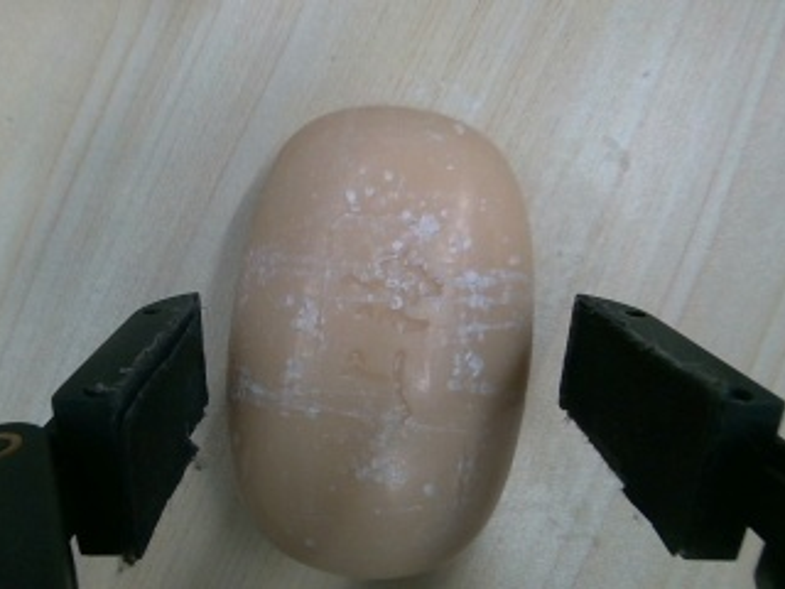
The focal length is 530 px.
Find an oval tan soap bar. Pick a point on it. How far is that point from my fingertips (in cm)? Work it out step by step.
Where the fingertips would meet: at (384, 330), depth ≈ 11.4 cm
Oval tan soap bar: at (383, 312), depth ≈ 9.5 cm
Ahead = object depth − fingertip depth = 9.5 − 11.4 = -1.9 cm
Right of the fingertips ≈ -0.2 cm
Down from the fingertips ≈ -0.4 cm
Straight-line distance = √(ahead² + right² + down²) = √((-1.9)² + (-0.2)² + (-0.4)²) = 2.0 cm
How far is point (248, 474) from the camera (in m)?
0.098
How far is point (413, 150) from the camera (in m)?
0.099
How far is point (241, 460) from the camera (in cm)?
9.9
